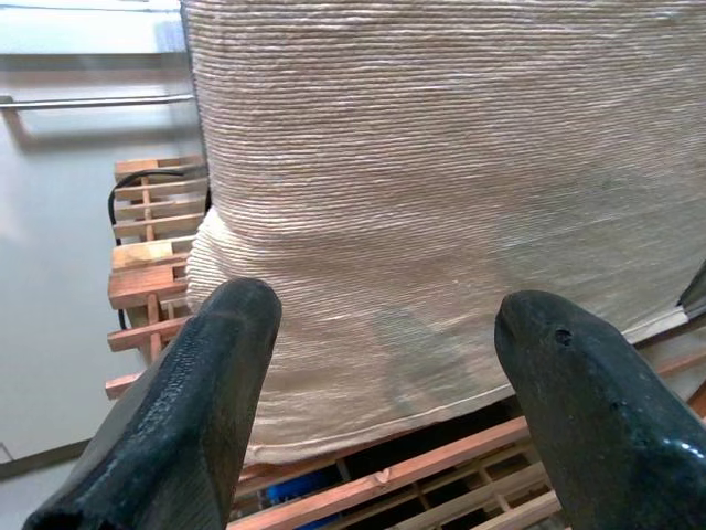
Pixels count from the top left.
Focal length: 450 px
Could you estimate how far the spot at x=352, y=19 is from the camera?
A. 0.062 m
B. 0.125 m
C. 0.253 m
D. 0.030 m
B.
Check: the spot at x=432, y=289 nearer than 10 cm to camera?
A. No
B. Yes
A.
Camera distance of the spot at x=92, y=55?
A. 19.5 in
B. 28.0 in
A.
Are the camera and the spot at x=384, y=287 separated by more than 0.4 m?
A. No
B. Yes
A.
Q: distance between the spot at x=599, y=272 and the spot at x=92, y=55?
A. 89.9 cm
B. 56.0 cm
B.
